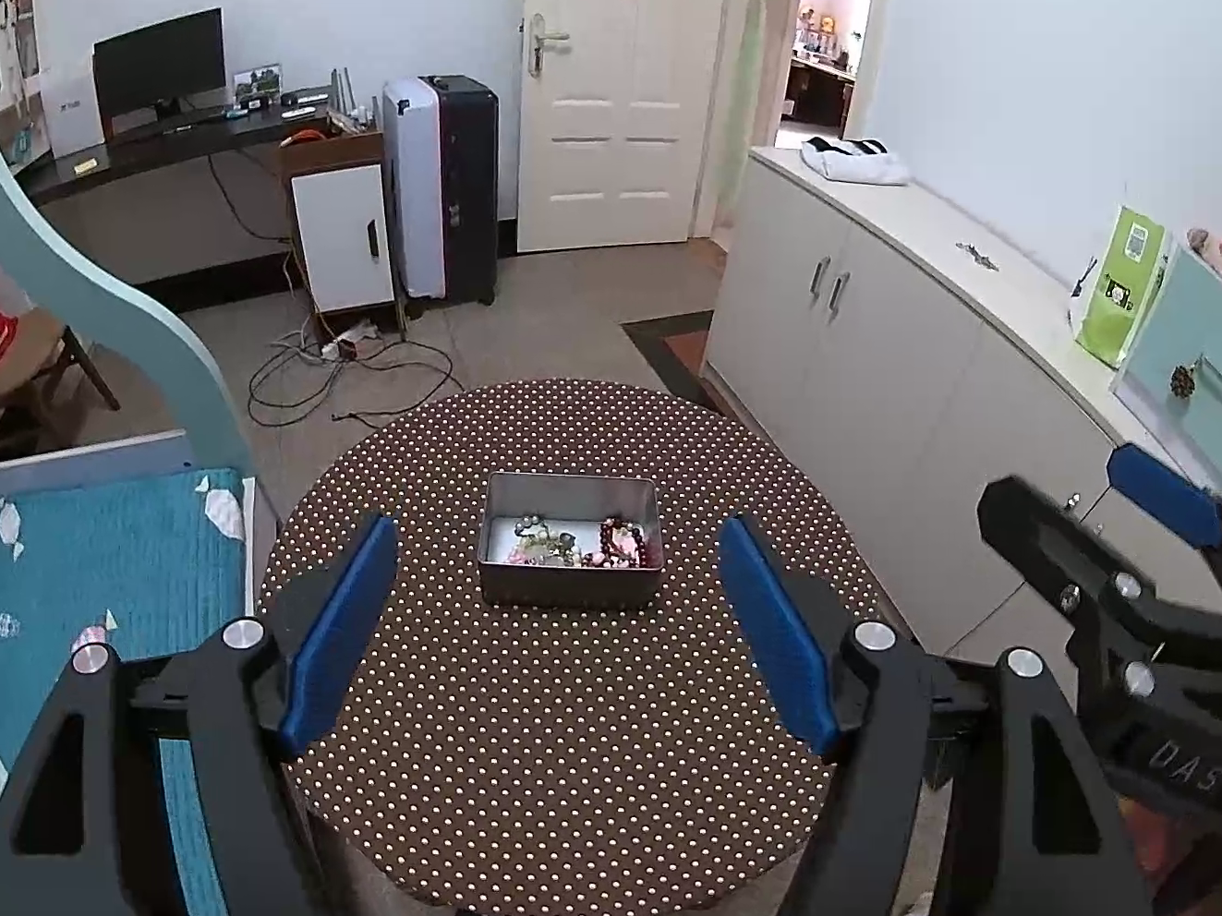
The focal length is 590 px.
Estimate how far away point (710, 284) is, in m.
2.288
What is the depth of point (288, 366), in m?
1.727
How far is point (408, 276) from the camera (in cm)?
177.0
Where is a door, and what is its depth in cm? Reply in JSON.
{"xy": [623, 59], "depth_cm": 186.7}
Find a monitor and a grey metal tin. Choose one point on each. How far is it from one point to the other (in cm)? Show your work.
Monitor: pixel (162, 68), depth: about 129.8 cm
Grey metal tin: pixel (568, 587), depth: about 42.0 cm
Offset across the image: about 169.1 cm
Depth offset = 129.8 - 42.0 = 87.8 cm
Straight-line distance = sqrt(offset across the image^2 + depth offset^2) = sqrt(169.1^2 + 87.8^2) = 190.5 cm
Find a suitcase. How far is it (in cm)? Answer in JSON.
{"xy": [457, 188], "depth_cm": 164.7}
